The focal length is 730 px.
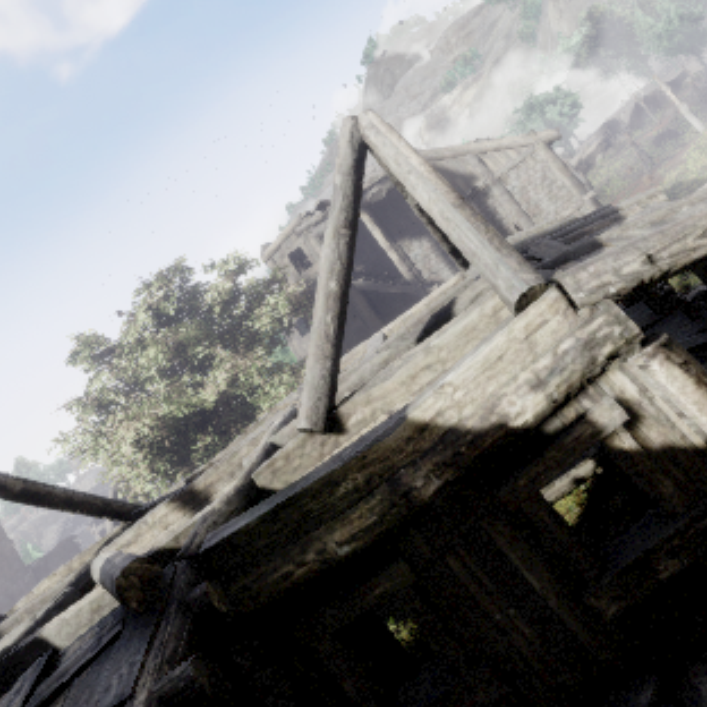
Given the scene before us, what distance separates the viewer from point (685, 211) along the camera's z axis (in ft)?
28.0

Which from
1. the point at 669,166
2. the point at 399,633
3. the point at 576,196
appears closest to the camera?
the point at 399,633

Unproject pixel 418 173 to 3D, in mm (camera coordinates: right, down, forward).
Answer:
(787, -2268, 8842)

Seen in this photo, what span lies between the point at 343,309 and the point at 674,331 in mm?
7360

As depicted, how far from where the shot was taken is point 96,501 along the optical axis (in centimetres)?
1541

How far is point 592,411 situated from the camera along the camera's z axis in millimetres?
6802

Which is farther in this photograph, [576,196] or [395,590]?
[576,196]

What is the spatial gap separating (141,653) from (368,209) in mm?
25875

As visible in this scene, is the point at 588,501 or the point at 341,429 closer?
the point at 341,429

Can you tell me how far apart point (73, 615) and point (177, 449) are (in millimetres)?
15215

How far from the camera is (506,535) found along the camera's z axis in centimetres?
717

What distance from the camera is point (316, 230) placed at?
29.1 metres

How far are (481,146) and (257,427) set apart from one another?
18.2m

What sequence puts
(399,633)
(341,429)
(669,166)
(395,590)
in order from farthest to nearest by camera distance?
(669,166) → (399,633) → (341,429) → (395,590)

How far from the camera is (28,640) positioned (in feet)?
35.0

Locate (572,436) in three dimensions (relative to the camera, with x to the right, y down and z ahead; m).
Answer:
(1.90, 0.66, 6.83)

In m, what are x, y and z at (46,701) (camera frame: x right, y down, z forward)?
(-2.76, 3.01, 6.93)

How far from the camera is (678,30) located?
70545mm

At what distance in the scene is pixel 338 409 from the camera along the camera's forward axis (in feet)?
31.8

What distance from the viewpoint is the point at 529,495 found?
6.94 metres

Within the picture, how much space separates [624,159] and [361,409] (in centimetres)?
6155

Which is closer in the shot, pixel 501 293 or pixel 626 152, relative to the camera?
pixel 501 293

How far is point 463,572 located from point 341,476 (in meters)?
1.38
